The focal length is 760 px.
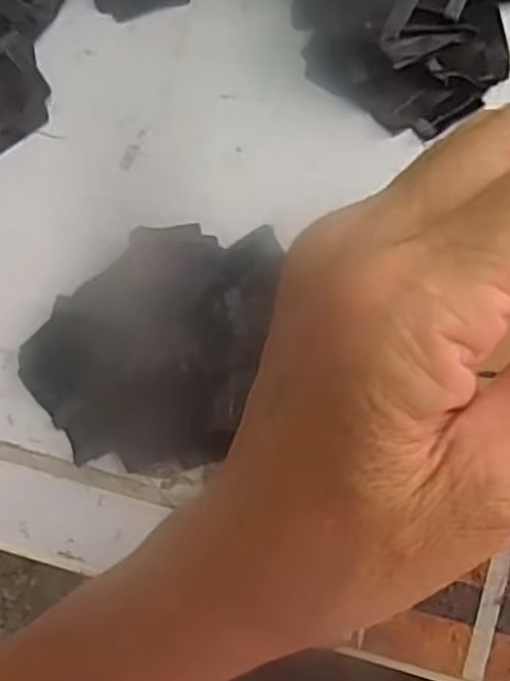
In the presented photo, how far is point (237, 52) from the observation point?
17.95 inches

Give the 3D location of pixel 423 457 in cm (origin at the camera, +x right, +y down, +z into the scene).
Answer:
(2.9, 2.0, 12.7)

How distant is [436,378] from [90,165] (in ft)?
1.16

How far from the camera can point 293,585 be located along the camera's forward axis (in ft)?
0.44

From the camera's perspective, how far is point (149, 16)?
0.47 metres

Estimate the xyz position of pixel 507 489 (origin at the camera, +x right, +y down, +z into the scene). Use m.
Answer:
(0.043, 0.026, 0.126)

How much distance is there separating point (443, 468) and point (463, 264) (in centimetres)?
3.5

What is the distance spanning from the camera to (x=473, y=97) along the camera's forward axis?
0.43 metres

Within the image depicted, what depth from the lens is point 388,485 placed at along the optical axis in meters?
0.12

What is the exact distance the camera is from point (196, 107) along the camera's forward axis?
0.45 m

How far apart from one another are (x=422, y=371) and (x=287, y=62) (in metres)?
0.37

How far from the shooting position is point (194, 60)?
1.502ft

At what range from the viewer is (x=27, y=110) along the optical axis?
44.1cm

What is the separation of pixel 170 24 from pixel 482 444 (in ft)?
1.30

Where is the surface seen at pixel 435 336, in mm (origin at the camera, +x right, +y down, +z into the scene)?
(27, 0, 116)

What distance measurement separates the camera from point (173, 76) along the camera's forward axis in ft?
1.50
